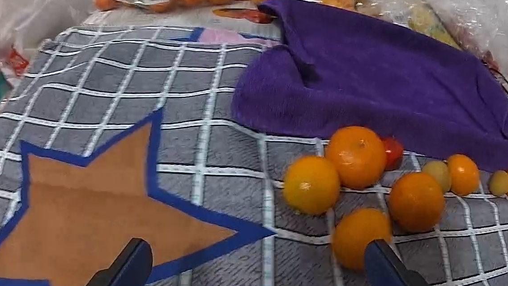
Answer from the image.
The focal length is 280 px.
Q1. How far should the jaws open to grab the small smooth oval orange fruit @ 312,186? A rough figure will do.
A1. 3 centimeters

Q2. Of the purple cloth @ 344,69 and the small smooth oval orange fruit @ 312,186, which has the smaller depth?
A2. the small smooth oval orange fruit

